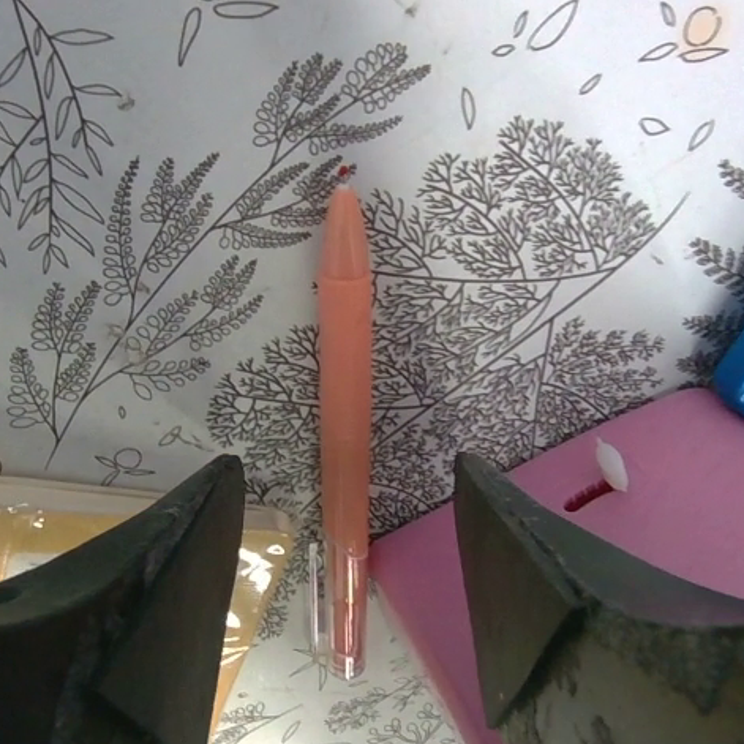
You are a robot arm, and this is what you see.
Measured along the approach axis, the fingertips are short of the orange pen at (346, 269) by 21 mm.
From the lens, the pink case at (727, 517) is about 149 mm away.
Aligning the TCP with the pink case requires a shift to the right.
